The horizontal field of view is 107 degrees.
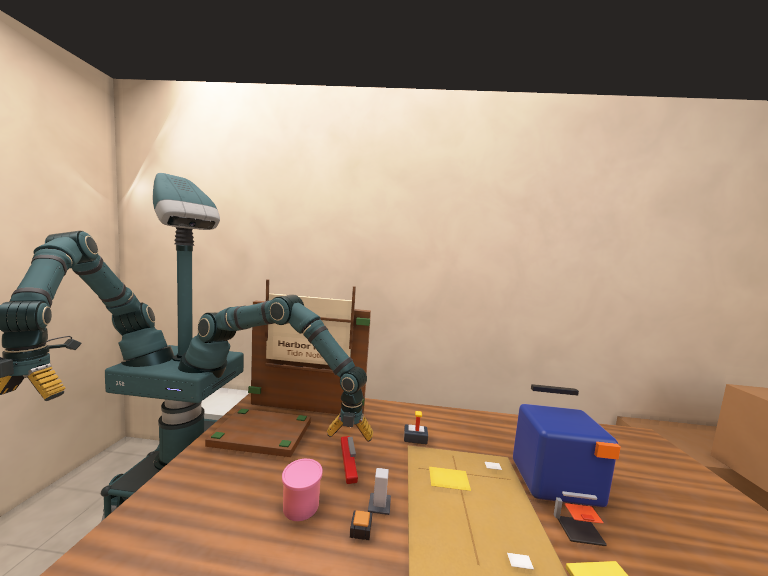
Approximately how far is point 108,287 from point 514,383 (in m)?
2.050

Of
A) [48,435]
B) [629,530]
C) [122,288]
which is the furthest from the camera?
[48,435]

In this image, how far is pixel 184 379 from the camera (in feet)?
3.434

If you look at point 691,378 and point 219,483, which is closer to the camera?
point 219,483

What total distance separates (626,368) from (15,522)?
3.366 meters

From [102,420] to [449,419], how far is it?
7.411ft

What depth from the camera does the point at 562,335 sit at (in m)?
1.736

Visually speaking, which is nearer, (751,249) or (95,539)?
(95,539)

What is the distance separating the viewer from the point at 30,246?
145.0 centimetres

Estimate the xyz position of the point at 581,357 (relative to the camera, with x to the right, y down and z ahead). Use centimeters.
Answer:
(120.9, 42.5, 174.2)

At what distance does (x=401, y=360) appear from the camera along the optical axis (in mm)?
1832

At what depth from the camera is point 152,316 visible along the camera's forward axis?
1187 millimetres

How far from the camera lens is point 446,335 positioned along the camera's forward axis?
179.2 cm

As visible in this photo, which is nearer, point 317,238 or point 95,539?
point 95,539

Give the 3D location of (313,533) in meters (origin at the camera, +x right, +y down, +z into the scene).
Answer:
(-0.174, 0.607, 0.703)

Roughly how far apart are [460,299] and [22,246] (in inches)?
91.29

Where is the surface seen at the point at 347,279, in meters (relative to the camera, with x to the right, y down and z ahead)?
(-0.231, -0.054, 1.801)

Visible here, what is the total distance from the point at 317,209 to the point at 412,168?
62.9 cm

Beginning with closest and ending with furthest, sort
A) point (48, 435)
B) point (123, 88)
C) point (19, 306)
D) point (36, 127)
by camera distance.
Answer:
1. point (19, 306)
2. point (36, 127)
3. point (48, 435)
4. point (123, 88)

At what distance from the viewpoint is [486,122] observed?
5.372 feet

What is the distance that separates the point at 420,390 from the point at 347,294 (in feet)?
2.560

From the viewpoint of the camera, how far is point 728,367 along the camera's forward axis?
66.24 inches

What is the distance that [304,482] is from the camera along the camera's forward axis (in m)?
0.734
